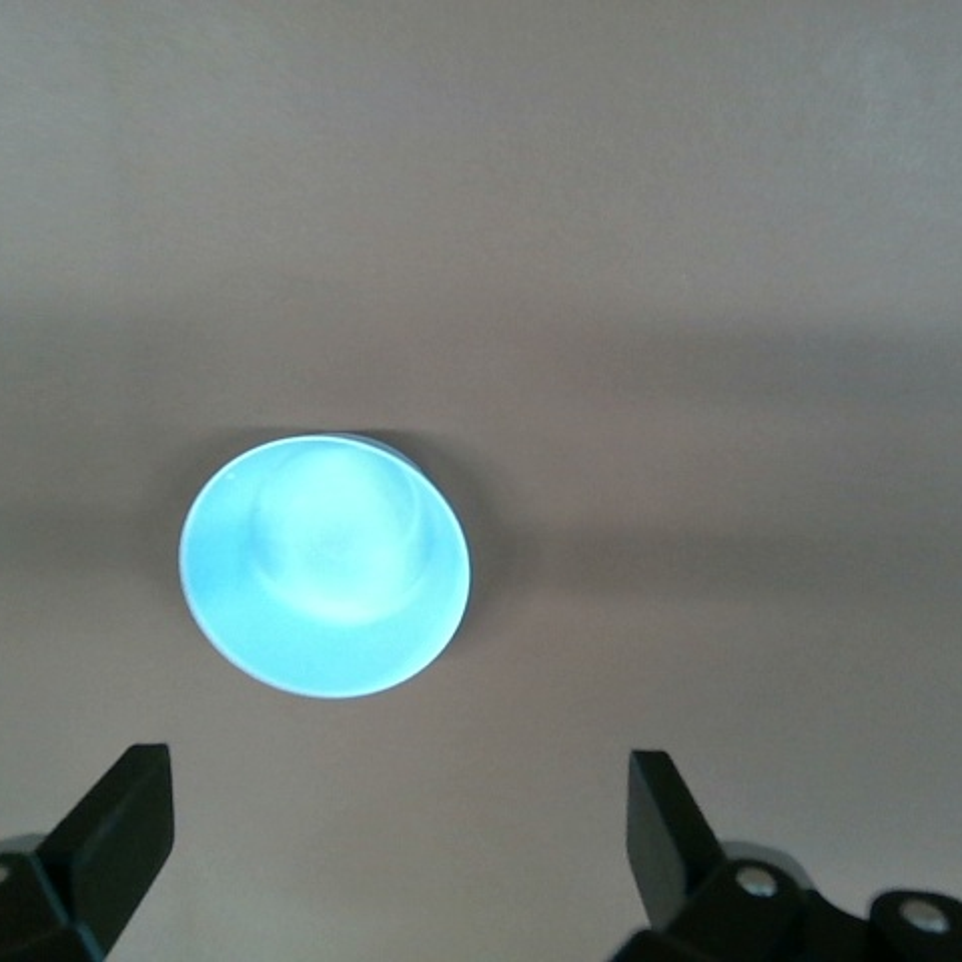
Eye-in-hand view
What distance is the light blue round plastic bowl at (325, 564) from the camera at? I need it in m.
The camera is 0.368 m from the light blue round plastic bowl at (325, 564).

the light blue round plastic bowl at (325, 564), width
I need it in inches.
Something like 4.7 in.

